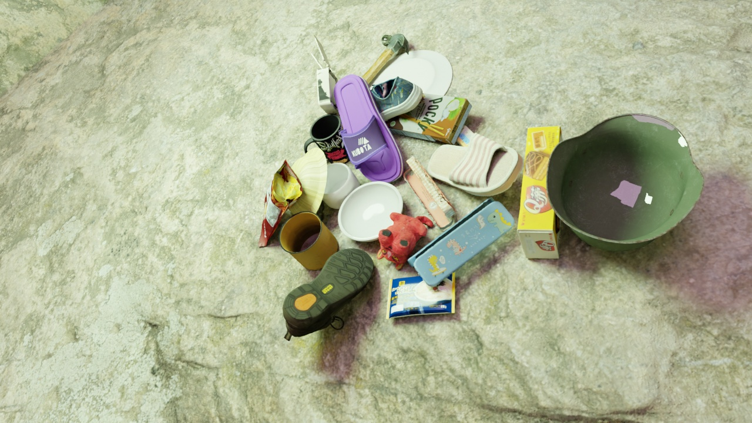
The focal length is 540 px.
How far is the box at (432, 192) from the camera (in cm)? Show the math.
Opposite edges: (406, 160), (450, 224)
Physical size ≈ 16.5 cm
Apparent size = √((450 − 406)² + (224 − 160)²) = 78 px
Distance = focal length × physical size / apparent size = 540 × 16.5 / 78 = 114.2 cm
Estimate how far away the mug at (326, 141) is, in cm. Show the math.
Opposite edges: (330, 113), (330, 162)
Physical size ≈ 11.8 cm
Apparent size = 162 − 113 = 49 px
Distance = focal length × physical size / apparent size = 540 × 11.8 / 49 = 130.0 cm
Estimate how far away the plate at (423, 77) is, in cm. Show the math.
Opposite edges: (374, 97), (450, 63)
Physical size ≈ 21.3 cm
Apparent size = √((450 − 374)² + (97 − 63)²) = 83 px
Distance = focal length × physical size / apparent size = 540 × 21.3 / 83 = 138.6 cm
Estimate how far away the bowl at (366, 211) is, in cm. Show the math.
Opposite edges: (338, 211), (402, 211)
Physical size ≈ 13.9 cm
Apparent size = 402 − 338 = 64 px
Distance = focal length × physical size / apparent size = 540 × 13.9 / 64 = 117.3 cm
